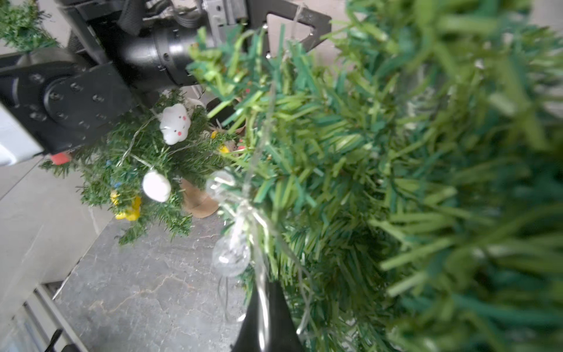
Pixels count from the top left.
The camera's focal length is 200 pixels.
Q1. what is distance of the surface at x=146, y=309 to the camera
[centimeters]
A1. I'd estimate 39.5 cm.

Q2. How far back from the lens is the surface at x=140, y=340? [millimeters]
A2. 369 mm or so.

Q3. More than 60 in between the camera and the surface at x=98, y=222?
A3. No.

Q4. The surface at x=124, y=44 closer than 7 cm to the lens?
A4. No.

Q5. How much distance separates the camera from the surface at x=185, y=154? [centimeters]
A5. Close to 29.2 cm.

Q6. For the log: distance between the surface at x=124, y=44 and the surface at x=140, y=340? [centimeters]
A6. About 45.7 cm apart.

